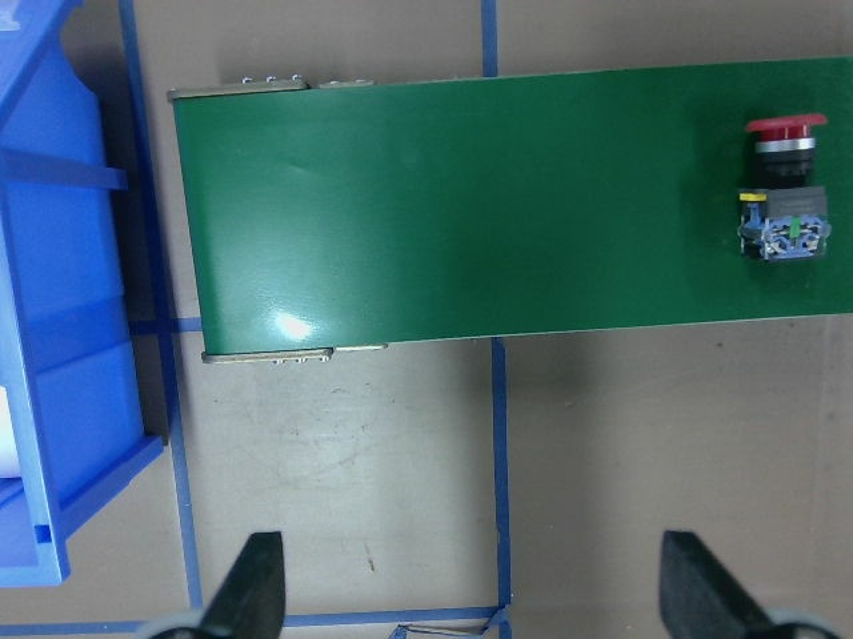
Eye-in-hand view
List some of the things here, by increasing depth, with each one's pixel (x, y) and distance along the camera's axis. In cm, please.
- red emergency stop button: [797, 127]; 34.4 cm
- blue plastic bin: [69, 396]; 35.9 cm
- green conveyor belt: [597, 200]; 36.2 cm

